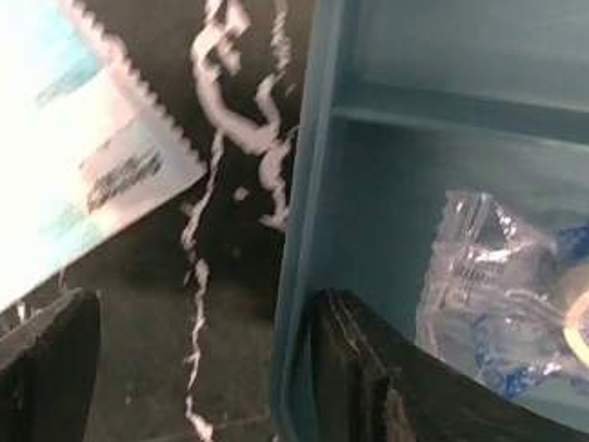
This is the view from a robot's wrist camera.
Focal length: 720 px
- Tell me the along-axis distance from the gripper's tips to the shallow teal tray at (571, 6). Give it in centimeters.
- 2.8 cm
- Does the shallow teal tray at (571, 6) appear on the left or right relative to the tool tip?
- right
